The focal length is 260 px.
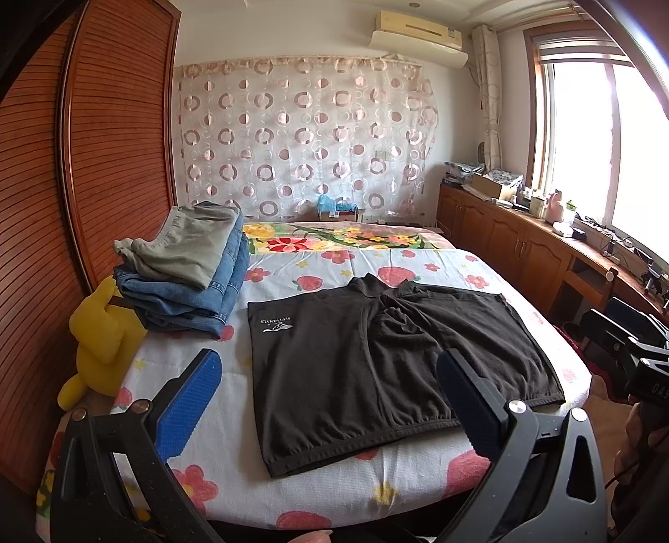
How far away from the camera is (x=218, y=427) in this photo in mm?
202

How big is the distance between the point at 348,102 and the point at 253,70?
79.5 centimetres

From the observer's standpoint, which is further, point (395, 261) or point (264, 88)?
point (264, 88)

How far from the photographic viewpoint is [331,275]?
447mm

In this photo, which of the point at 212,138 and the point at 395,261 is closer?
the point at 395,261

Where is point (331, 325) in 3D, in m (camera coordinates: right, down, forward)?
(0.005, 0.054, 0.330)

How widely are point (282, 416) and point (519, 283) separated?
1.57 meters

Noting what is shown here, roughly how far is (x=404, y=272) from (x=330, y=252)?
155 millimetres

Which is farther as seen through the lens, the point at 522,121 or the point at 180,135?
the point at 180,135

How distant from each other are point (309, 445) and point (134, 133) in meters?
1.12

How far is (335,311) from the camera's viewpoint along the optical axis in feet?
1.15

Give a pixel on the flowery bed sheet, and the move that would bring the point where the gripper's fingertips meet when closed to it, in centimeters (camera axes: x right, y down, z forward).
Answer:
(317, 471), offset (-0.8, 12.1, 4.3)

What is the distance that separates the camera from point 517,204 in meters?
1.37

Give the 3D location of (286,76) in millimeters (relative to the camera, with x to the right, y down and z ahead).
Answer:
(-314, -1559, 1479)

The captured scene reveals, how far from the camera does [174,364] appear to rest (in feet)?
0.85

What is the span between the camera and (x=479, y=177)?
5.115 feet

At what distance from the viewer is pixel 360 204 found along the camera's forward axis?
6.704 feet

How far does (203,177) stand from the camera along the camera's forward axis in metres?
1.82
